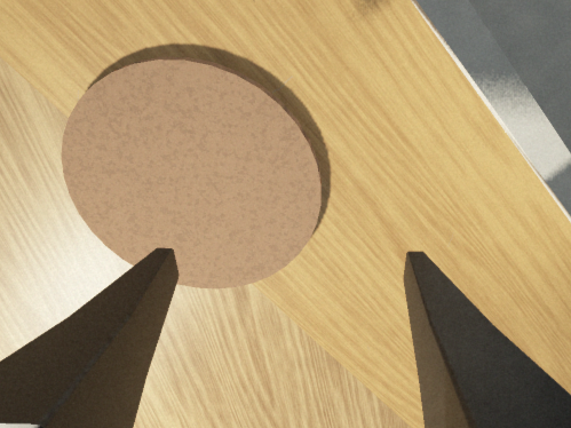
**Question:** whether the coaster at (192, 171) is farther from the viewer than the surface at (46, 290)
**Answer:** No.

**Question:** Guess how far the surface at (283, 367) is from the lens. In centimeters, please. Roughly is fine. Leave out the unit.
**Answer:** 24

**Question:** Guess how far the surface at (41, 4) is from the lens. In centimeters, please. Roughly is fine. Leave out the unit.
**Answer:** 15

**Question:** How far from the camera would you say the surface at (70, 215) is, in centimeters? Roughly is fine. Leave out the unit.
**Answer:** 20

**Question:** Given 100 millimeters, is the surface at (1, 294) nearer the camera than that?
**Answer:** No.

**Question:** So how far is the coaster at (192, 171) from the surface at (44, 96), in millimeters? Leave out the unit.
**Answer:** 59

